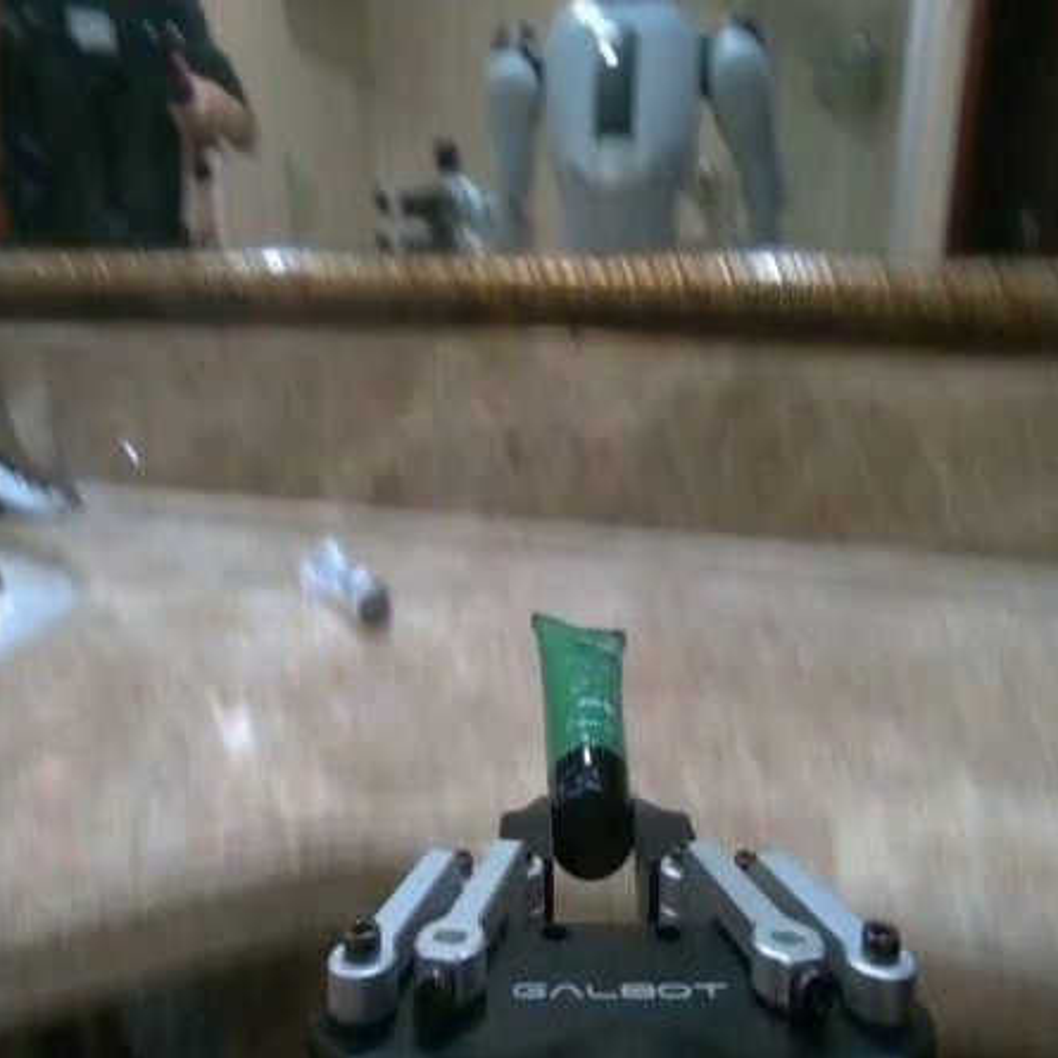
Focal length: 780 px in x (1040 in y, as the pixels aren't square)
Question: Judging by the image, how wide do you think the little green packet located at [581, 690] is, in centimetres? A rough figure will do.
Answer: roughly 2 centimetres

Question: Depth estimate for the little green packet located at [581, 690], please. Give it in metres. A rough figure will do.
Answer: roughly 0.23 metres

